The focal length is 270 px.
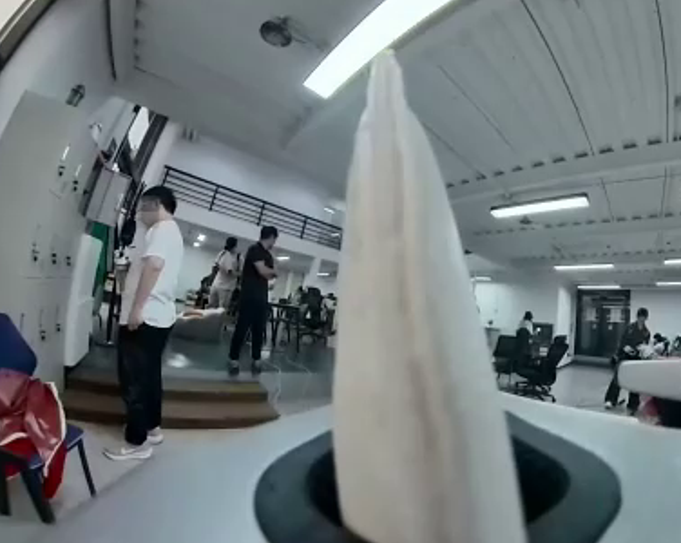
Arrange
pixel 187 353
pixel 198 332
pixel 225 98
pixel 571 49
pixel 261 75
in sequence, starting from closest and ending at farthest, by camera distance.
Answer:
pixel 571 49, pixel 261 75, pixel 225 98, pixel 187 353, pixel 198 332

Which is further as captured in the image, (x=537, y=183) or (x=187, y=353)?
(x=187, y=353)

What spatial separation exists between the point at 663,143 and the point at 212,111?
4295 millimetres

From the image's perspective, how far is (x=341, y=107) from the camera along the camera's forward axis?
205.2cm

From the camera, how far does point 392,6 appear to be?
94.9 centimetres

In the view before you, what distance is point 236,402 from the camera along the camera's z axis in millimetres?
2434

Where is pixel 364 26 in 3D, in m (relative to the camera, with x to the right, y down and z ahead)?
(0.036, -1.227, 1.103)

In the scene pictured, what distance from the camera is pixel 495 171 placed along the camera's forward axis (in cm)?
259.0

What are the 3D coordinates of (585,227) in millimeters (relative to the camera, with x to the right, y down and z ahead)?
(3767, -696, 3094)

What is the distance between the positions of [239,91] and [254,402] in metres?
2.819

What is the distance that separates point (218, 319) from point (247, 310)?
4.820ft

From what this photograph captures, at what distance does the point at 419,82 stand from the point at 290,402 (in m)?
3.287

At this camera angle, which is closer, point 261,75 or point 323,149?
point 261,75

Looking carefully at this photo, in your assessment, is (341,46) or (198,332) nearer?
(341,46)

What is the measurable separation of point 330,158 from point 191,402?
2900 millimetres

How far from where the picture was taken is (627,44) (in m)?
0.713

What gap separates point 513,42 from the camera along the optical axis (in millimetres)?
1135

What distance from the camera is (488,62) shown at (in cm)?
136.1

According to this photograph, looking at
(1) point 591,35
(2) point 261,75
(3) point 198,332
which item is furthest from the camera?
(3) point 198,332

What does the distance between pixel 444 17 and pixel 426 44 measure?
0.668ft

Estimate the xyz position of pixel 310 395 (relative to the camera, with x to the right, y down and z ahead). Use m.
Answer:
(-0.397, 1.445, 3.177)

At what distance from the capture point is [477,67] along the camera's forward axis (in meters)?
1.435

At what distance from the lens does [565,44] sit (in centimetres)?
96.3
